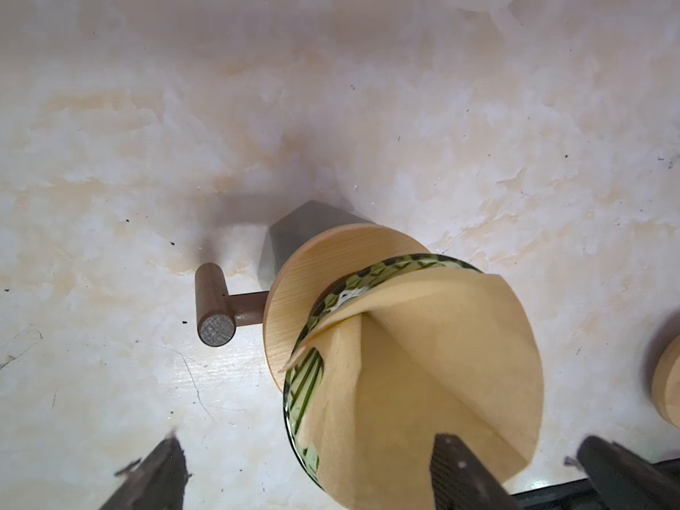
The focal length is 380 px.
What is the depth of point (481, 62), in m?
0.291
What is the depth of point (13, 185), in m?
0.245
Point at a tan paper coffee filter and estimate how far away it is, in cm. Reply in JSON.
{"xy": [415, 360], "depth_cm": 18.4}
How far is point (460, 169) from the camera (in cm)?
30.2
